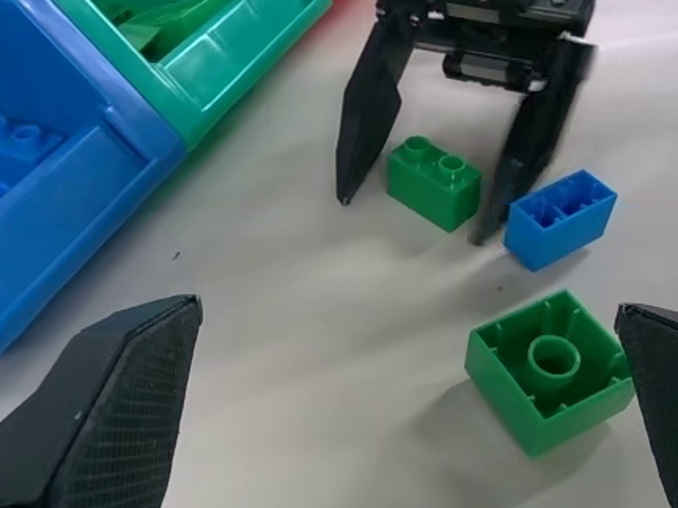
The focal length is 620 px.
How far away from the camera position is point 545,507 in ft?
0.488

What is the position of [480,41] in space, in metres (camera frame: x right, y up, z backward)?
(0.052, 0.079, -0.231)

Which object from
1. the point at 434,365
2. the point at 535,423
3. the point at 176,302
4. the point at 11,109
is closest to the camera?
the point at 176,302

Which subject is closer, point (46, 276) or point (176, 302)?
point (176, 302)

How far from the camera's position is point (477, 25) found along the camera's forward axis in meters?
0.228

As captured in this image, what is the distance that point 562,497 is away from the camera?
15.0 centimetres

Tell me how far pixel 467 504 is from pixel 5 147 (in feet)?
0.630

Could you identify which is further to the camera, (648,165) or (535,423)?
(648,165)

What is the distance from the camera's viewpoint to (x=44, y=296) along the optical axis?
0.177 m

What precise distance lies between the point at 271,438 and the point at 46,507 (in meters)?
0.119

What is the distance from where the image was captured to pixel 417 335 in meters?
0.193

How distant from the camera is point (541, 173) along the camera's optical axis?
0.239 meters

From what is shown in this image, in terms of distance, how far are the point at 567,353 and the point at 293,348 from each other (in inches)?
3.26

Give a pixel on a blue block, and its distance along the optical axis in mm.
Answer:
(560,217), 195 mm

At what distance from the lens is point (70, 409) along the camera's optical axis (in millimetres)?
66

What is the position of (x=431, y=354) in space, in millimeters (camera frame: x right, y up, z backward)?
(28, -31, -188)

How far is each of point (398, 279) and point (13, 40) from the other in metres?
0.147

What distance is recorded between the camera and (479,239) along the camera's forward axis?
21.7 cm
